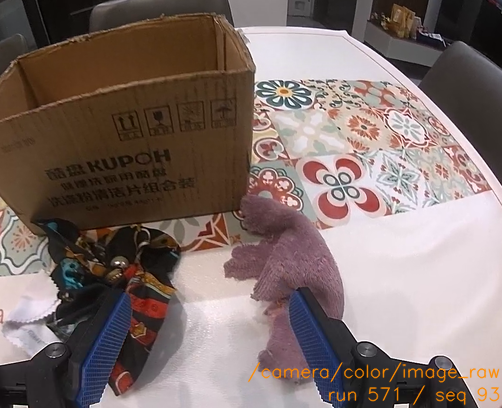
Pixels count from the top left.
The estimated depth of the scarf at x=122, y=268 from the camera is 21.2 cm.
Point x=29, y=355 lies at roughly 17.5 cm from the camera.
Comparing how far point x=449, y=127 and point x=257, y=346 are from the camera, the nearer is point x=257, y=346.
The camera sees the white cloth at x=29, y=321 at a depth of 17.8 cm.
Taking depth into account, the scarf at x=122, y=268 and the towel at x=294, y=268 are 13.5 cm apart.
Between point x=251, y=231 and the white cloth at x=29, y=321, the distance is 22.6 cm.
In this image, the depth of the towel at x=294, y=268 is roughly 19.1 cm.
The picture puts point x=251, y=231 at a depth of 27.6 cm.
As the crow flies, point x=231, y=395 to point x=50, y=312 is 16.8 cm.
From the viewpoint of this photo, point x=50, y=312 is 19.1 cm away.
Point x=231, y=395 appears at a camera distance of 18.5 cm.
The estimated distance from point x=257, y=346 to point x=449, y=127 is 50.6 cm.
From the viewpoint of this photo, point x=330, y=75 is 49.7 cm away.
